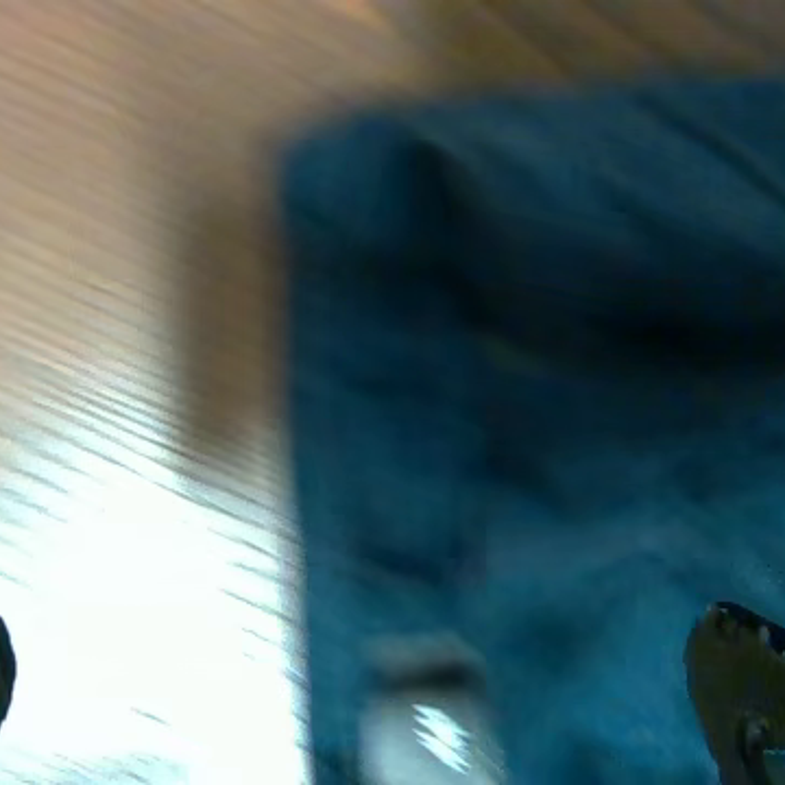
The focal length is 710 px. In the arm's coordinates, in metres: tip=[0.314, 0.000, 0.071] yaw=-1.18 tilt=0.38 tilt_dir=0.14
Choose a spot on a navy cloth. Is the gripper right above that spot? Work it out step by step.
Navy cloth: at (668, 293)
Going straight down, the gripper lands at: (316, 499)
Offset right in the picture ≈ 0.087 m
Offset up in the picture ≈ 0.052 m
Picture right, in the arm's axes = (cos(yaw), sin(yaw)) = (cos(-1.18), sin(-1.18)) = (0.381, -0.925)
Picture up, in the arm's axes = (-sin(yaw), cos(yaw)) = (0.925, 0.381)
Move = offset right × picture right + offset up × picture up = 0.087 × (0.381, -0.925) + 0.052 × (0.925, 0.381) = (0.081, -0.061) m
Goal = tip + move = (0.314, 0.000) + (0.081, -0.061) = (0.395, -0.061) m
Distance to move = √(0.081² + (-0.061)²) = 0.101 m
Lined up (within 0.02 m)? 0.101 ≥ 0.02, so no
